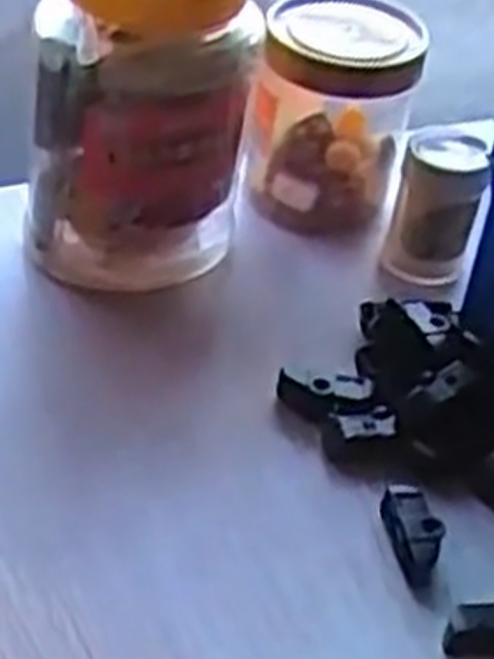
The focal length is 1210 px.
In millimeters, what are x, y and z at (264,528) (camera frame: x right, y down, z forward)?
(8, 88, 538)

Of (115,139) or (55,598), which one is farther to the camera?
(115,139)

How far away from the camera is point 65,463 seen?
552mm

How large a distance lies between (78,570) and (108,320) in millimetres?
175

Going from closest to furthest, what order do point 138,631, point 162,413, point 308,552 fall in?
point 138,631
point 308,552
point 162,413

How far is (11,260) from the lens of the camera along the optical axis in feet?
2.171

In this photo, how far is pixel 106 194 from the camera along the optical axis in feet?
2.050

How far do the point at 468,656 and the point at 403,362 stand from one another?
0.163 meters

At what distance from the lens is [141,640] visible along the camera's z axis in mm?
472

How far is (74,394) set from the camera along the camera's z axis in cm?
59.0

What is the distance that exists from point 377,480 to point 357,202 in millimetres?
205

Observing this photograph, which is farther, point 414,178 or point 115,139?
point 414,178

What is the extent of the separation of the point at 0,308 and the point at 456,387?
23.3cm

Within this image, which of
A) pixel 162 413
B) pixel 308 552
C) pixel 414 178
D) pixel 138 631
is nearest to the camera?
pixel 138 631

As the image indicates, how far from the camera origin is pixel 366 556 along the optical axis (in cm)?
53.6

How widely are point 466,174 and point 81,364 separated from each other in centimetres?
22.6

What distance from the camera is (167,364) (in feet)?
2.049

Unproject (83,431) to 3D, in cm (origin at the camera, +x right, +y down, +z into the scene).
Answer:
(-7.7, 4.8, 57.2)

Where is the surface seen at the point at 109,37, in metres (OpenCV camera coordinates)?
(-0.066, -0.137, 0.593)

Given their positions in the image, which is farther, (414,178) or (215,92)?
(414,178)

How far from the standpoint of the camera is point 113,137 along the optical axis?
1.964 ft

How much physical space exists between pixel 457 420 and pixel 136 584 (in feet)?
0.567

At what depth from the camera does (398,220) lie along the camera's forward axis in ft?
2.281
